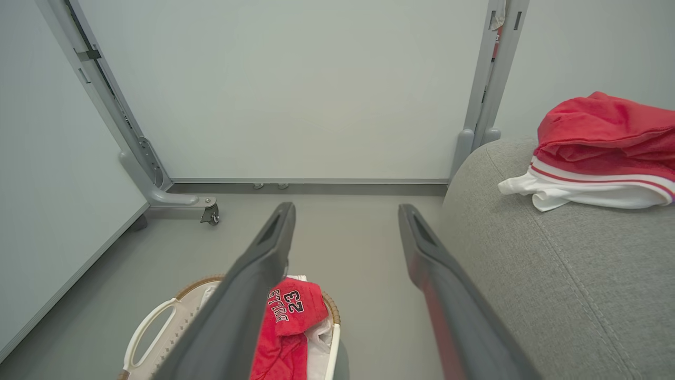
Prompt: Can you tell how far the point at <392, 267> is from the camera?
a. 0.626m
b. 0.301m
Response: a. 0.626m

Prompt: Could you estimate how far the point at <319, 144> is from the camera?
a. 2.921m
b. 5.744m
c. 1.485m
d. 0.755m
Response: d. 0.755m

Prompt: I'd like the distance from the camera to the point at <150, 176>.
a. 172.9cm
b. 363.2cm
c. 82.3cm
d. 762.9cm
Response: c. 82.3cm

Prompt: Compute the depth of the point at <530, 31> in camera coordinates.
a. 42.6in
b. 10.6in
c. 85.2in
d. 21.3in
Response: d. 21.3in

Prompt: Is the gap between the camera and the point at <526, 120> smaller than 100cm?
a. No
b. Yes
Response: b. Yes

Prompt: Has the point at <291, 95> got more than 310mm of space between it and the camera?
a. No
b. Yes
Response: b. Yes

